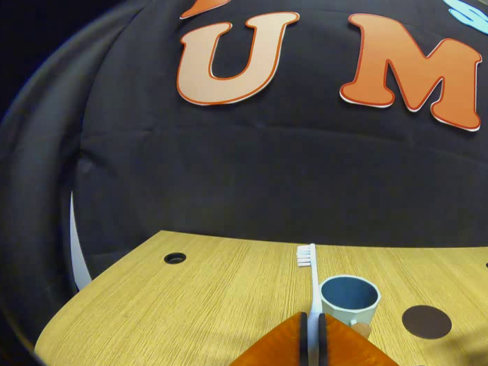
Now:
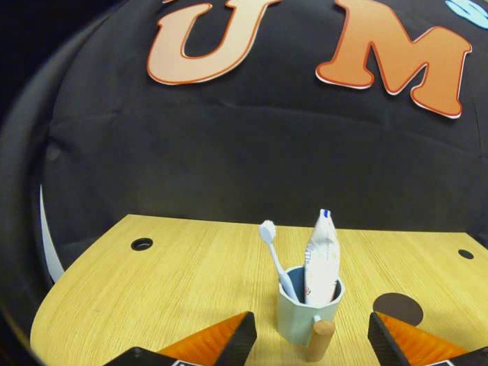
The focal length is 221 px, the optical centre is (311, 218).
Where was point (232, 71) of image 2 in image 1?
[260, 92]
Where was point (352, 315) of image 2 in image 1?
[382, 327]
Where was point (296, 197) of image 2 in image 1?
[325, 215]
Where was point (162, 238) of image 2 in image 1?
[195, 253]
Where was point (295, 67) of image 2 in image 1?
[320, 88]
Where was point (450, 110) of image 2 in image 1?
[469, 124]
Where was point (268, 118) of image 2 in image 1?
[298, 138]
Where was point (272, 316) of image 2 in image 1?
hidden
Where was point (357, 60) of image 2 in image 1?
[377, 79]
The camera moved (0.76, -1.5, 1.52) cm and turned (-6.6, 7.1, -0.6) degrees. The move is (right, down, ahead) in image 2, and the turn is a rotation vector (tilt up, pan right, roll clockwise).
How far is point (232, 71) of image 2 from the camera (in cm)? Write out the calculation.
Match in image 1: (260, 92)
Lens distortion: too large to triangulate
Estimated depth: about 35.1 cm
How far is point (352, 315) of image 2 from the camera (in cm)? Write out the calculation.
Match in image 1: (382, 327)
Lens distortion: too large to triangulate
Estimated depth: about 33.2 cm
